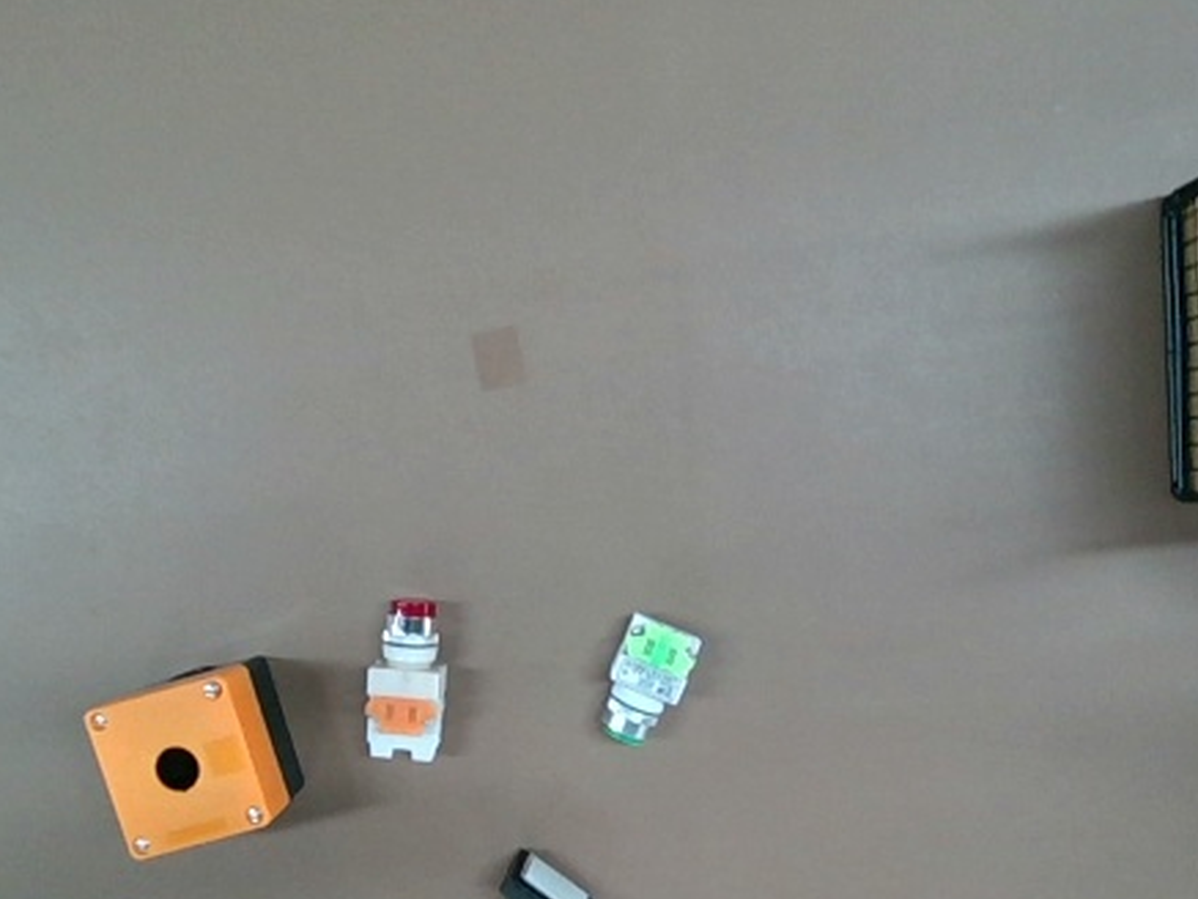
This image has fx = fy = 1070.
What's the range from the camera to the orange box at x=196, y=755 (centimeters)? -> 50.6
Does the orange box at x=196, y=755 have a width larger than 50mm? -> yes
